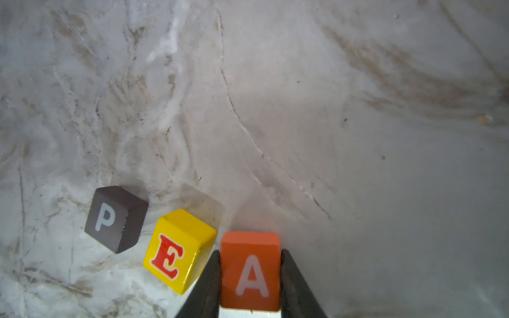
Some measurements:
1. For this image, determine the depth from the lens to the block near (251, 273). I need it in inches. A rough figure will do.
Close to 3 inches.
